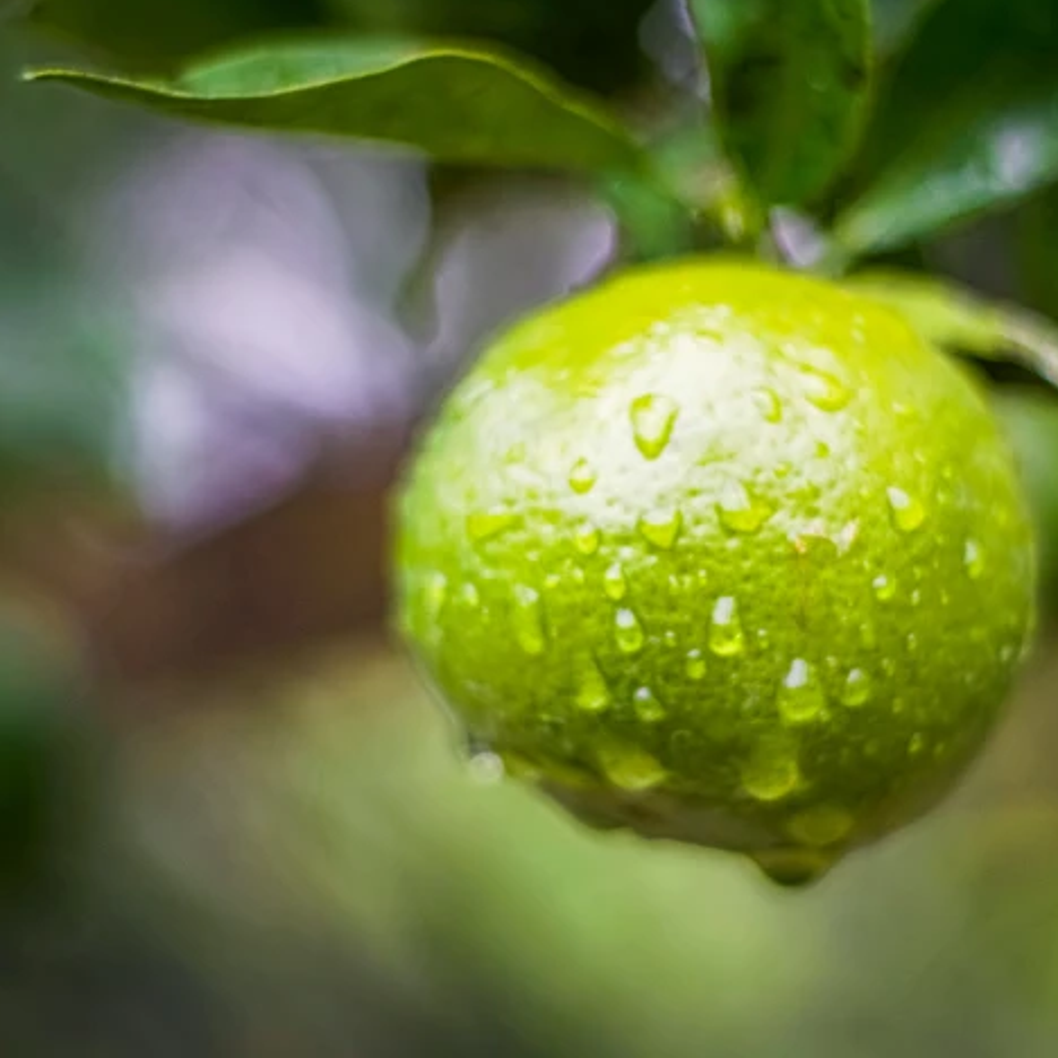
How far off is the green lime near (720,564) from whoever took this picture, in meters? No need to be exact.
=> 0.19 meters or so.
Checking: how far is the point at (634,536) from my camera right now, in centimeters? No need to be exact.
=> Looks like 19 centimeters.
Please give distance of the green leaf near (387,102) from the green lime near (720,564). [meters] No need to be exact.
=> Estimated: 0.04 meters.
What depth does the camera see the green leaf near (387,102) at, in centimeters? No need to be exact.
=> Depth: 19 centimeters.
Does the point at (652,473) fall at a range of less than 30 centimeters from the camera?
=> Yes
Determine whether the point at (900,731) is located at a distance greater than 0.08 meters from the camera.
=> Yes
